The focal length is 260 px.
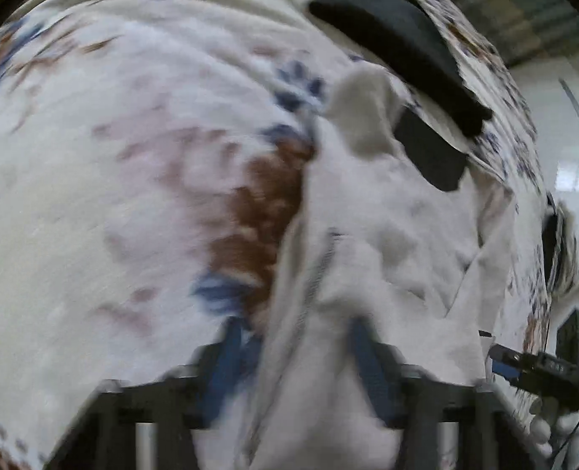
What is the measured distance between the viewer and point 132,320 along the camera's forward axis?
0.13m

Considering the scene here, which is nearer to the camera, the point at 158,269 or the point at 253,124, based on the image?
the point at 158,269

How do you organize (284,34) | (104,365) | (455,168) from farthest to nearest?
(455,168) > (284,34) > (104,365)

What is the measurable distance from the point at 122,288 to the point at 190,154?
100mm

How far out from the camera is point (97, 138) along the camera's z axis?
13.7cm

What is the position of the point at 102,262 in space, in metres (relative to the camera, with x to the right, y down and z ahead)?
(-0.117, 0.015, 0.130)

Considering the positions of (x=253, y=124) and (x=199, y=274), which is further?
(x=253, y=124)

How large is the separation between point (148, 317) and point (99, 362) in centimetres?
5.0

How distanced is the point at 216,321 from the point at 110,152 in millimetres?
138

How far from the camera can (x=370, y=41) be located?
269mm

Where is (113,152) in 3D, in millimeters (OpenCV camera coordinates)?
(-121, -59, 142)

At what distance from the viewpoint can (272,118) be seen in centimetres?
19.7

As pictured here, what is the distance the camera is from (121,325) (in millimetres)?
129

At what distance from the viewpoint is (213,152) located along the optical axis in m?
0.17

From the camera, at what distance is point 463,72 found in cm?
41.6

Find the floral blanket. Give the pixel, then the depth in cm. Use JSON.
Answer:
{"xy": [104, 157], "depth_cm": 13.9}

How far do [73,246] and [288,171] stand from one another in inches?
6.42

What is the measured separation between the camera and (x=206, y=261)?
159mm

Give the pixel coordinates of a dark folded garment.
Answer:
(399, 41)
